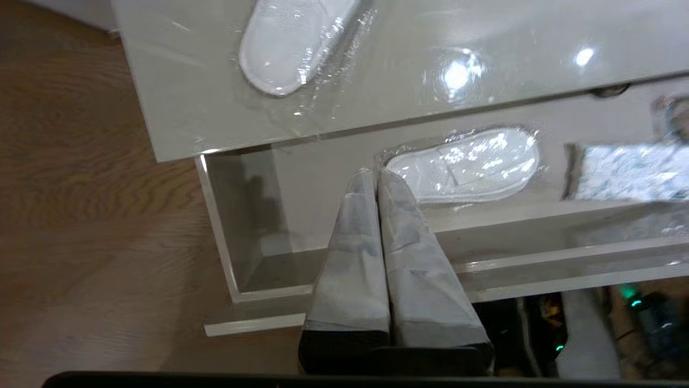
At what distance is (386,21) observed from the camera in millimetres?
425

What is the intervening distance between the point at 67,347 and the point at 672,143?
1923mm

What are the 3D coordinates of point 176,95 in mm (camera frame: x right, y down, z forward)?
(-221, -136, 456)

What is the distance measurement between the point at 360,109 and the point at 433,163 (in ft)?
0.80

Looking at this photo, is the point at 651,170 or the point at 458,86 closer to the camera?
the point at 458,86

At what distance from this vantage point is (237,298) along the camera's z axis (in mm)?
578

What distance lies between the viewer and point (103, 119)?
1.15 metres

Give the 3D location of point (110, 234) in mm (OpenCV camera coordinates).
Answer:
(-832, 126, 1231)

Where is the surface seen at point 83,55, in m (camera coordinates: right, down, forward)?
(-0.839, -0.460, 1.108)

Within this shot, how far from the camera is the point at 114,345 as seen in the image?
132.6 cm

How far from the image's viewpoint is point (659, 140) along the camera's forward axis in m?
0.64

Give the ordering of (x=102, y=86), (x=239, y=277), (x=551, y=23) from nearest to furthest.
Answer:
1. (x=551, y=23)
2. (x=239, y=277)
3. (x=102, y=86)

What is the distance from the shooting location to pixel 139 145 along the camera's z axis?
1.15 m

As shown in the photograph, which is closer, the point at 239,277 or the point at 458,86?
the point at 458,86

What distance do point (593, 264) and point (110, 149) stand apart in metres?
1.35

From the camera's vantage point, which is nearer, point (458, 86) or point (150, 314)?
point (458, 86)

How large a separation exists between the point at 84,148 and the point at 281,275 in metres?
0.99

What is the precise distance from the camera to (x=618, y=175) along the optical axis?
24.20 inches

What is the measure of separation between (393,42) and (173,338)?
132.7 centimetres

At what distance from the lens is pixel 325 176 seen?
693 millimetres

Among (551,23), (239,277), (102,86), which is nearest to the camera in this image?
(551,23)

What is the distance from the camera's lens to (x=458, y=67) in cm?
43.3

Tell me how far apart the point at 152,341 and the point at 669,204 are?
1.58 meters
